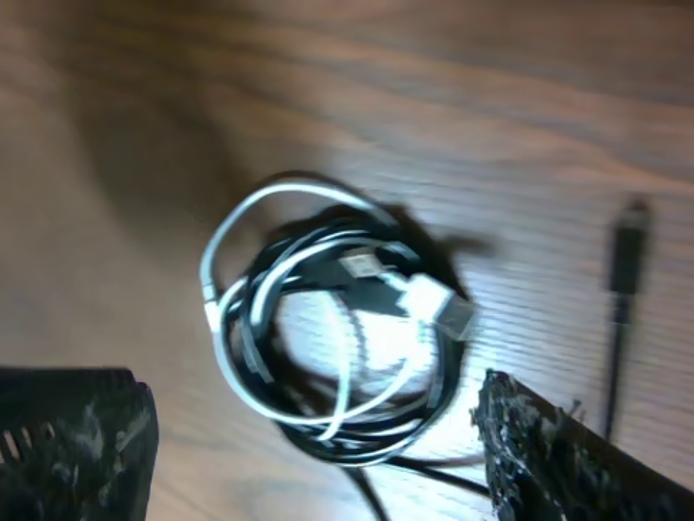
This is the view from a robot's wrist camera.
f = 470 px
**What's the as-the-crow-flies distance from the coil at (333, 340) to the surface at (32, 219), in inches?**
about 7.6 inches

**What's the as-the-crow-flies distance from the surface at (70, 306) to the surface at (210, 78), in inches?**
about 7.0 inches

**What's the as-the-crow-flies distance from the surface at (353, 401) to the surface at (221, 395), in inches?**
about 3.1 inches

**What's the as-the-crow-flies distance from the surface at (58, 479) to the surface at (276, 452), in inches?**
about 8.2 inches

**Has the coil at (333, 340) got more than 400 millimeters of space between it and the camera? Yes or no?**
no

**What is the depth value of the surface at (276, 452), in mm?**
about 258 millimeters

